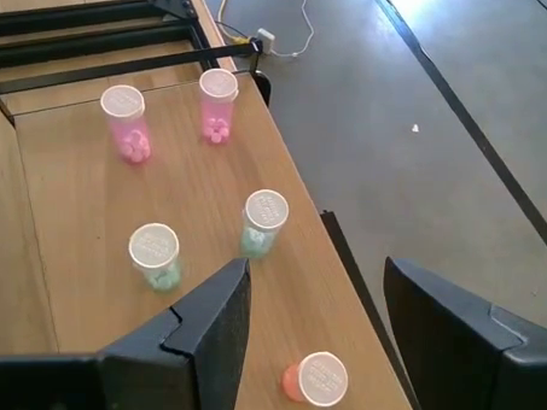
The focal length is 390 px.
Input: Give me the depth of the point at (487, 80).
(A) 6.2 ft
(B) 3.7 ft
Output: A
Input: Guess how far the point at (390, 86) is from the lens.
(A) 5.8 ft
(B) 3.5 ft
Output: A
Input: Depth reading at the point at (207, 257)?
(A) 3.8 ft
(B) 1.9 ft
(C) 0.9 ft
(D) 7.7 ft
Output: C
Input: Along the viewing direction, how far away is the point at (422, 15)?
(A) 3.0 ft
(B) 6.7 ft
(C) 4.5 ft
Output: B
Input: how far is it the point at (451, 306) to the point at (422, 15)
(A) 7.7 ft
(B) 4.1 ft
Output: A
